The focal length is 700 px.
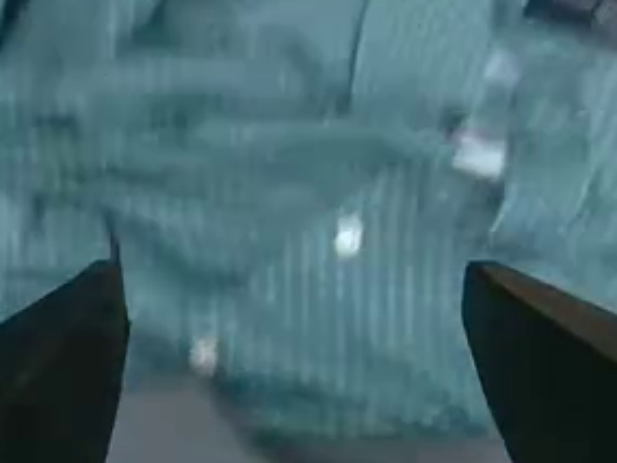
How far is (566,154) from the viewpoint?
29.6 centimetres

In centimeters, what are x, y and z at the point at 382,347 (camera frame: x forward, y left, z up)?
(29.7, -2.9, -4.7)

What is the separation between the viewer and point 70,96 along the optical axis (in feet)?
0.962

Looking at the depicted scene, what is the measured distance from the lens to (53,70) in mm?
298

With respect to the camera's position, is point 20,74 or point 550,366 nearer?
point 550,366

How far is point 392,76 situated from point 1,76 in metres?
0.171

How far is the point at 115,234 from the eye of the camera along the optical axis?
0.302 metres

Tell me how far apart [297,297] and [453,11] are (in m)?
0.136

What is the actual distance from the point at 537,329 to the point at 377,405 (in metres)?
0.214

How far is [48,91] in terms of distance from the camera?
0.965 feet

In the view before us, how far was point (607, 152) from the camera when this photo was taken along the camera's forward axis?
0.966 feet

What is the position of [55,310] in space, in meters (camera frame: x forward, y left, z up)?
(0.083, 0.031, -0.009)

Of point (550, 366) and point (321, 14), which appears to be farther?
point (321, 14)

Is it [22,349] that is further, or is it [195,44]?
[195,44]

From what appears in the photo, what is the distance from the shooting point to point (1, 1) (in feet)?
0.969

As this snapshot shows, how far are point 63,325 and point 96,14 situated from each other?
9.87 inches

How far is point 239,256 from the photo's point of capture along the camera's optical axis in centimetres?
30.1

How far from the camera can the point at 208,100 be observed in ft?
0.983

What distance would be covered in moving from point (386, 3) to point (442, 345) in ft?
0.475

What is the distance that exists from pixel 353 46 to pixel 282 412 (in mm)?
157

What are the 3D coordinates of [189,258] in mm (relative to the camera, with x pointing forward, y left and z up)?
(302, 52, -11)
